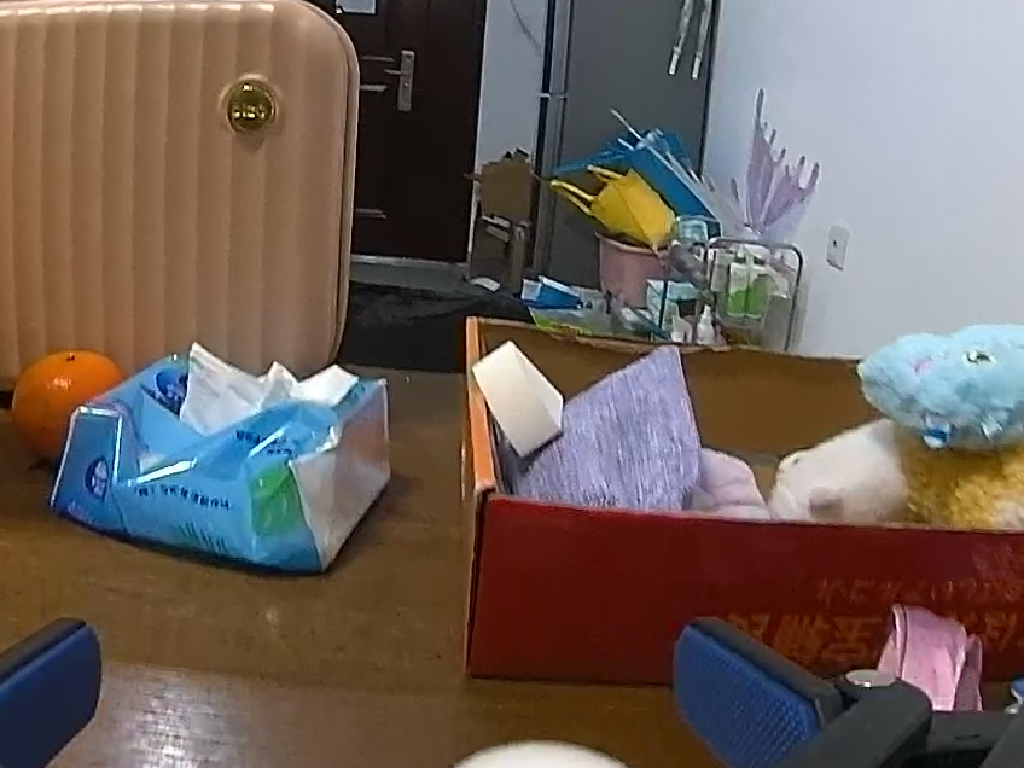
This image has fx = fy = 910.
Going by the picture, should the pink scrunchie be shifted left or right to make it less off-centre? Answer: left
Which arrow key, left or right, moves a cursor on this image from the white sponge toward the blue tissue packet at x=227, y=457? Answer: left
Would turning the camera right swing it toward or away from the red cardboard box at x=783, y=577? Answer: toward
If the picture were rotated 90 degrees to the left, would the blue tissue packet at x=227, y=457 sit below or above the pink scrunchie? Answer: below
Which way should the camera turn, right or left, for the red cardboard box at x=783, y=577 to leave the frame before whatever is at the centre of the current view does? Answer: left
